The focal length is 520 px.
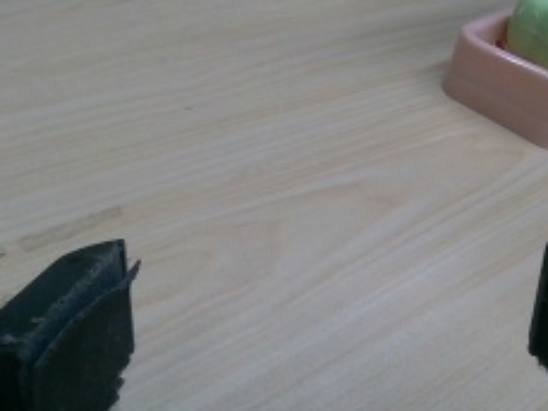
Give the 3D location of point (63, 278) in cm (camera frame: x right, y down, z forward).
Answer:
(-3.2, 1.1, 7.9)

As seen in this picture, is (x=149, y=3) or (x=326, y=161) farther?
(x=149, y=3)

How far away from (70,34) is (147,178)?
5.66 inches

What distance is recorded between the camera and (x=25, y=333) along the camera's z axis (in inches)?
2.57

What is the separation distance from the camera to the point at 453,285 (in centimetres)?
19.2

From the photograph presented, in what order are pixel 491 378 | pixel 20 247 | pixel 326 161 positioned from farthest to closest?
pixel 326 161, pixel 20 247, pixel 491 378

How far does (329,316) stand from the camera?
0.586 feet

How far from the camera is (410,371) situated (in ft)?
0.538

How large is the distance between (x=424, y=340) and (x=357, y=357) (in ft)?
0.082

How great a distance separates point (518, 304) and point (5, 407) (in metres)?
0.174

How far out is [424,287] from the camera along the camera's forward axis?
0.625 feet

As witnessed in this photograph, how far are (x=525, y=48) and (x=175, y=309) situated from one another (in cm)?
22.6

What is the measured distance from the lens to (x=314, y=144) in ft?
0.824

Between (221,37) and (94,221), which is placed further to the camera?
(221,37)

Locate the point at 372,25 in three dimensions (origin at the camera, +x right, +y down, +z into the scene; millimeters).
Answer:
(66, -120, 353)

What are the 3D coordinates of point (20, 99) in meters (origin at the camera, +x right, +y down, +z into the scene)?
(-0.127, -0.053, 0.266)

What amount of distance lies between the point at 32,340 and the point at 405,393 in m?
0.125

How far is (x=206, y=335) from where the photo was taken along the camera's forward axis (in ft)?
0.559

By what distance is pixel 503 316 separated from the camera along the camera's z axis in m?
0.182

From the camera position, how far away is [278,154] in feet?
0.803

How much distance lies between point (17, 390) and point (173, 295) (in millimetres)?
120

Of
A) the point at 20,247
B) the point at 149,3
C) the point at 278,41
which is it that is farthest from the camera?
the point at 149,3

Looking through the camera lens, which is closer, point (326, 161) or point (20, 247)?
point (20, 247)
